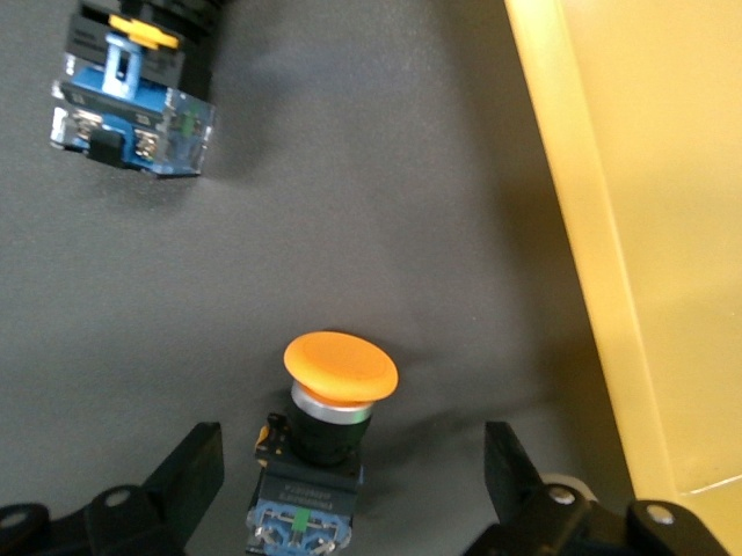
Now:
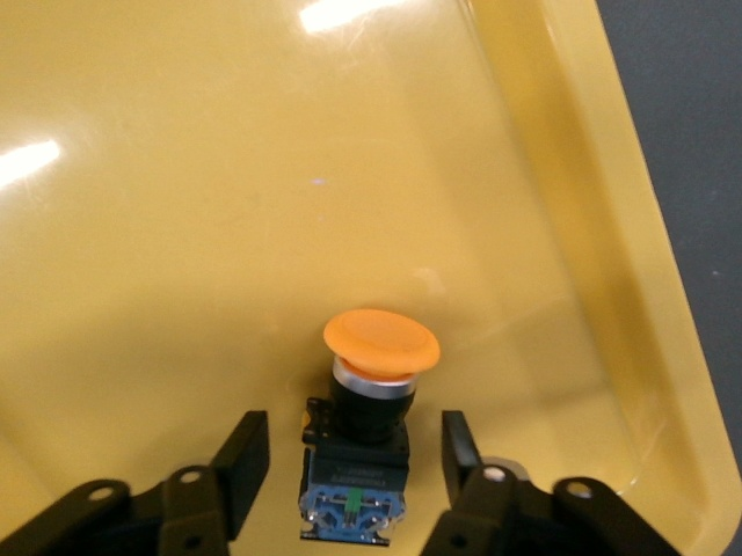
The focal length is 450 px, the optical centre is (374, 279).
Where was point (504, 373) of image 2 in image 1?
out of view
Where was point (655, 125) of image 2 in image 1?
out of view
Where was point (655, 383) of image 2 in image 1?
out of view
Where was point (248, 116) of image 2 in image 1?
out of view
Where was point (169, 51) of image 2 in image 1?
out of view
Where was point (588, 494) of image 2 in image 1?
on the gripper
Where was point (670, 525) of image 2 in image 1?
out of view
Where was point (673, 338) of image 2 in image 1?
out of view
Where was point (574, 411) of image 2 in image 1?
out of view
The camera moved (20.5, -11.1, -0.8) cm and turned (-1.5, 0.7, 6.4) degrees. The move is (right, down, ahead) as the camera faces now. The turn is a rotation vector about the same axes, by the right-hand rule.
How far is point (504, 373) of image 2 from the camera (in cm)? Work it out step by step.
Match in image 1: out of view, so can't triangulate
Depth by eye ≈ 17.9 cm
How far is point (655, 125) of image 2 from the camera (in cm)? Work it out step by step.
Match in image 1: out of view, so can't triangulate
Depth by eye ≈ 16.5 cm
